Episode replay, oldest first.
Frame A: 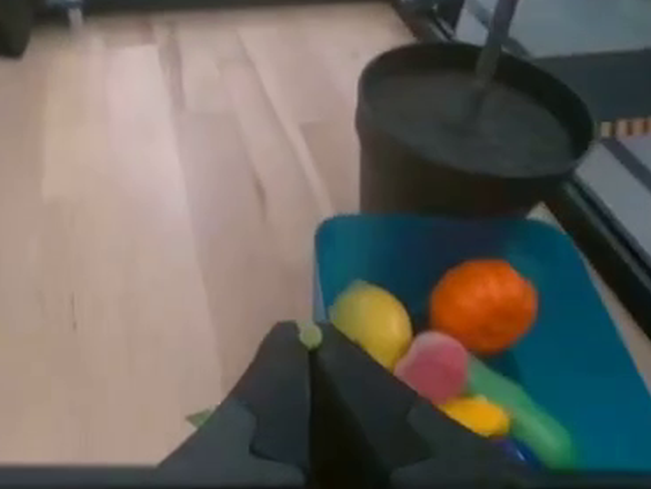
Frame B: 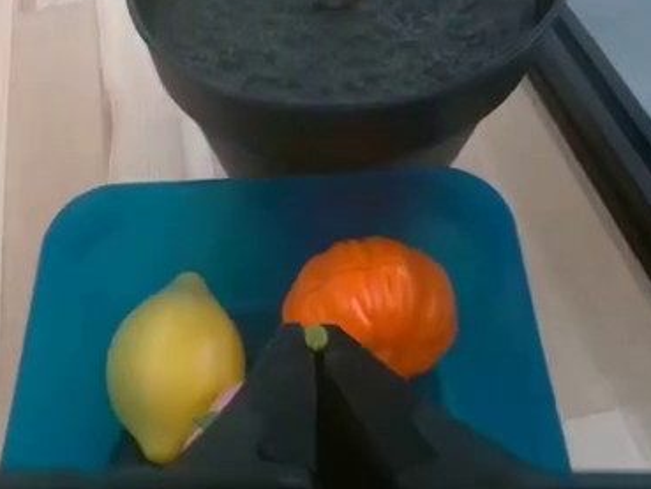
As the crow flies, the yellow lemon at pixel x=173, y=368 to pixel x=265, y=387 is 9 centimeters.
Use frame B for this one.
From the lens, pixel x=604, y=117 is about 25 centimeters away.
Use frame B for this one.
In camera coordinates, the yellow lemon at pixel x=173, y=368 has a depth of 16 centimeters.
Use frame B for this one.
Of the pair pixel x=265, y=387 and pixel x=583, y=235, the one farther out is pixel x=583, y=235.
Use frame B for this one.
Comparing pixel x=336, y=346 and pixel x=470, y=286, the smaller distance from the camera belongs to pixel x=336, y=346.
